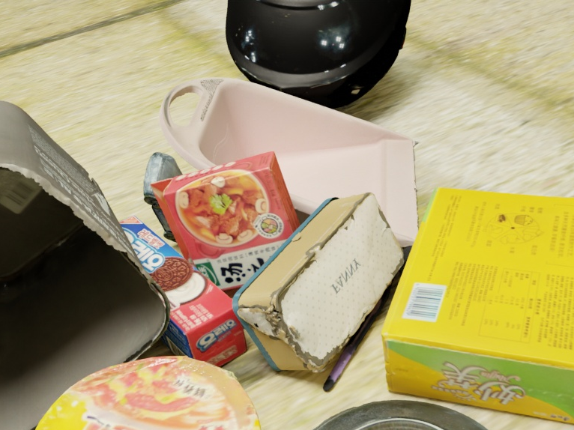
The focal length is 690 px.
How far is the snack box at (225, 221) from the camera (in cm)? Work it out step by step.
Endpoints: (198, 171), (240, 287)
Actual span ≈ 11.6 cm
Span in the image = sqrt((240 - 198)^2 + (287 - 171)^2) = 123 px
Distance from the camera = focal length * actual span / span in the image = 690 * 11.6 / 123 = 65.1 cm
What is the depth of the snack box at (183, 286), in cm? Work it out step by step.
Endpoints: (140, 220), (196, 359)
Actual span ≈ 14.3 cm
Span in the image = sqrt((196 - 140)^2 + (359 - 220)^2) = 150 px
Distance from the camera = focal length * actual span / span in the image = 690 * 14.3 / 150 = 65.8 cm
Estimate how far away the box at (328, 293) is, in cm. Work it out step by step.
Endpoints: (386, 221), (261, 352)
Actual span ≈ 16.1 cm
Span in the image = sqrt((386 - 261)^2 + (352 - 221)^2) = 181 px
Distance from the camera = focal length * actual span / span in the image = 690 * 16.1 / 181 = 61.4 cm
